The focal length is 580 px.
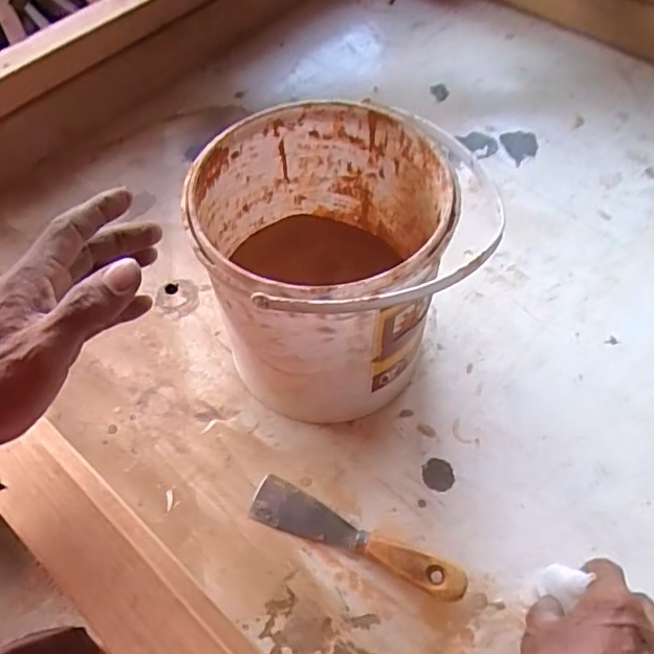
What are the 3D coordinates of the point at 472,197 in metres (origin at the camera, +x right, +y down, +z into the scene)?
(0.164, -0.146, 0.660)

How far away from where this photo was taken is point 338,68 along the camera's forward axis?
79.9 cm

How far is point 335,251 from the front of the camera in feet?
1.728

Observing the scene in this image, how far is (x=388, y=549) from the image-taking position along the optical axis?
0.427 meters

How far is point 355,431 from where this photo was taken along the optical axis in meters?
0.500

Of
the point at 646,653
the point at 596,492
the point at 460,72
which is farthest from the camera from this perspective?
the point at 460,72

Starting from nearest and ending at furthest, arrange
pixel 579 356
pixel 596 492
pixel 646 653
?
pixel 646 653 < pixel 596 492 < pixel 579 356

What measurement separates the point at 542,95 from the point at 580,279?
0.948 feet

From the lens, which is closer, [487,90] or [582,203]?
[582,203]

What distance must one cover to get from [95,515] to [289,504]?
0.490 feet

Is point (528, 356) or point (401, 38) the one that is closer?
point (528, 356)

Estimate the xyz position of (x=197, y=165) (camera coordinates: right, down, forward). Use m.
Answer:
(-0.087, -0.109, 0.393)

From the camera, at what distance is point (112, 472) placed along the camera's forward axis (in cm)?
48.6

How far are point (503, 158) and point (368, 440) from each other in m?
0.375

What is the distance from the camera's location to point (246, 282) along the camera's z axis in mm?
348

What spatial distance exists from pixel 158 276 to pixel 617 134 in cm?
54.7

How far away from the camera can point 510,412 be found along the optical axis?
0.504 meters

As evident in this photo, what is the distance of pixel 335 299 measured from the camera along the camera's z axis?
13.49 inches

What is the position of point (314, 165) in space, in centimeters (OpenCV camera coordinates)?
(-1.0, -13.4, 48.5)

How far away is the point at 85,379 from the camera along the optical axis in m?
0.533

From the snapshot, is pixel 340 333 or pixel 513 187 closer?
pixel 340 333

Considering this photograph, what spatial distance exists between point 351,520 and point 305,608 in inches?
2.81

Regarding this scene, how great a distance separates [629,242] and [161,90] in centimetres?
58.0
